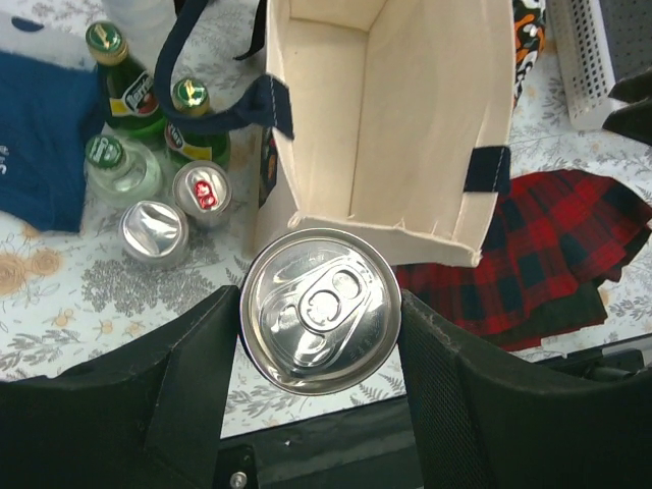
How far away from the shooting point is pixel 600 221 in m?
0.56

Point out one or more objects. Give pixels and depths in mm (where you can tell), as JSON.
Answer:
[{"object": "bag", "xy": [408, 122], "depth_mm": 435}, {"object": "clear bottle", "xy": [113, 162]}, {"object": "blue cloth", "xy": [41, 131], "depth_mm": 432}]

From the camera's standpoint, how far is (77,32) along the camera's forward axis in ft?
1.52

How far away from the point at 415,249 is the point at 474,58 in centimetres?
18.0

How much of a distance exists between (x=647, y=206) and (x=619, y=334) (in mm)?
214

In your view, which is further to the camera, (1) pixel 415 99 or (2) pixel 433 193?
(1) pixel 415 99

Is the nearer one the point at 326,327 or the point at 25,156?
the point at 326,327

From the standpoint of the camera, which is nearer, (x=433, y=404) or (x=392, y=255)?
(x=433, y=404)

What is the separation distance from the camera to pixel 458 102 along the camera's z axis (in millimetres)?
354

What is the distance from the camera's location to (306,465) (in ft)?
1.61

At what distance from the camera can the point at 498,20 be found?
0.31m

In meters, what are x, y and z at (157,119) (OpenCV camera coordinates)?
(-0.161, -0.129, 0.399)

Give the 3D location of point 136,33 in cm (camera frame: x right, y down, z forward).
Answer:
(-17.2, -20.3, 37.3)

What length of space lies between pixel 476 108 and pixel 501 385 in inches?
12.48

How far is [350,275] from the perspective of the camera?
13.2cm

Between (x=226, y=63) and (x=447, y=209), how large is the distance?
0.35 metres

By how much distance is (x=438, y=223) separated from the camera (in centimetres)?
33.6

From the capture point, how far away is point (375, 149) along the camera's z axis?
1.651 ft
